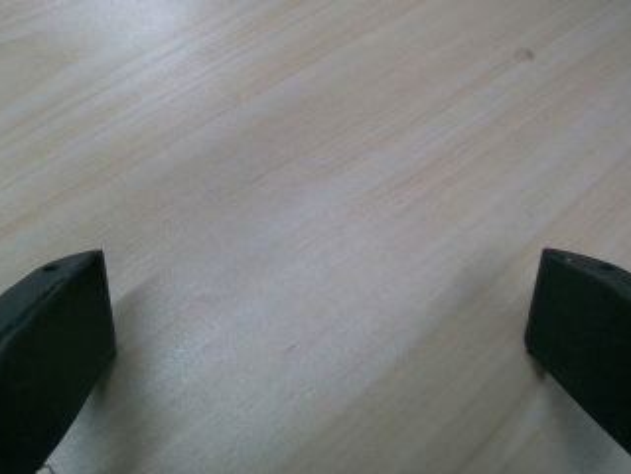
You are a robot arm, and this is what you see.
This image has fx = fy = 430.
[INFO] lens-to-surface at 245,372 distance: 11.2 cm
[INFO] lens-to-surface at 375,453 distance: 10.7 cm
[INFO] lens-to-surface at 537,364 distance: 12.0 cm
